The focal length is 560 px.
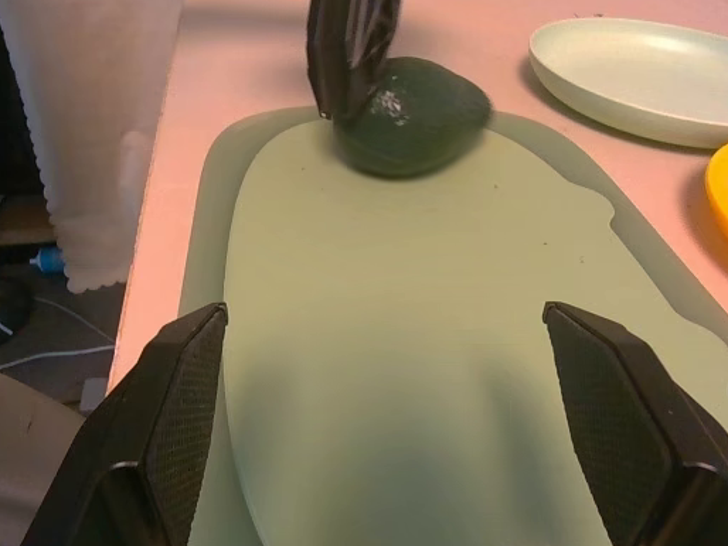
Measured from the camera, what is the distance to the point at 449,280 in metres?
0.248

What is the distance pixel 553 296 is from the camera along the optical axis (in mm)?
245

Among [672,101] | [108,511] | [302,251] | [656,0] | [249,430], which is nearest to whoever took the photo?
[108,511]

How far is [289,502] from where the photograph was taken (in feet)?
0.554

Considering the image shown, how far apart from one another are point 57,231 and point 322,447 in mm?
1172

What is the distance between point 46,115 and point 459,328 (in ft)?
3.431

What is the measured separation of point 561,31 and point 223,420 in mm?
420

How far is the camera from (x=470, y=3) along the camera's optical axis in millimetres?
559

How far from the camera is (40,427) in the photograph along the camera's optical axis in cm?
40.0

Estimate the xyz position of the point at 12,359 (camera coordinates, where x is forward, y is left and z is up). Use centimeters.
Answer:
(106.5, 69.9, -17.3)

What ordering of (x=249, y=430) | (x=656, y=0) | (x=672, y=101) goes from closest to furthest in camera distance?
(x=249, y=430), (x=672, y=101), (x=656, y=0)

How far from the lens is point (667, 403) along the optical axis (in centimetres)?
9.0

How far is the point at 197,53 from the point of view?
0.426 m

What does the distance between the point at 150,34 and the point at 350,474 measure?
0.981m

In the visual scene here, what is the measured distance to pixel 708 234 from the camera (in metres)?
0.296

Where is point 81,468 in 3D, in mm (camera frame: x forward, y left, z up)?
(75, 40, -27)

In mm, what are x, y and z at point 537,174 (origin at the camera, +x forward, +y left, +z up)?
(322, -98, 56)

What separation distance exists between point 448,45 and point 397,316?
320mm

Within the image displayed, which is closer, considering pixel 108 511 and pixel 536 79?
pixel 108 511

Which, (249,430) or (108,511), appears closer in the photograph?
(108,511)

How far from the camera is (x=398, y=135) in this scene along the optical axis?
11.17 inches

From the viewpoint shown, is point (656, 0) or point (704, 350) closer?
point (704, 350)

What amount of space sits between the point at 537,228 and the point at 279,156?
0.144 m
